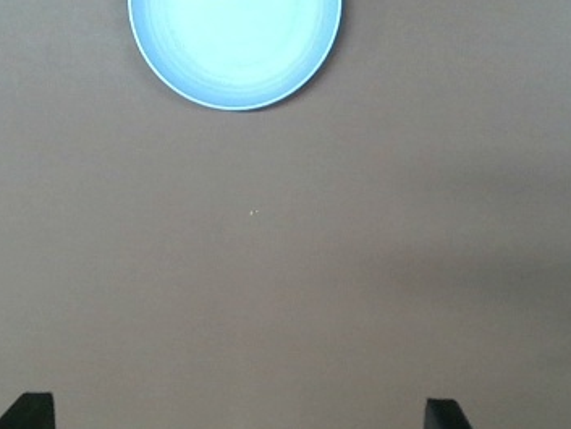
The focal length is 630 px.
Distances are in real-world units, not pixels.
1. How far apart, point to point, are the point at (259,122) and the point at (68,397)? A rough figure will do.
approximately 37cm
2. Determine whether the point at (385,2) is located at a distance greater than 100cm from the camera. Yes or no?
no
3. Can you see whether the point at (93,365) or the point at (476,4) is farther from the camera?
the point at (93,365)
4. Distance of the point at (68,397) from the lens? A rough figure will do.
approximately 69cm
5. The point at (282,196) — depth? A rough figure will do.
approximately 63cm
6. What's the range from the camera to the point at (259,122)? A rough figure will do.
approximately 62cm
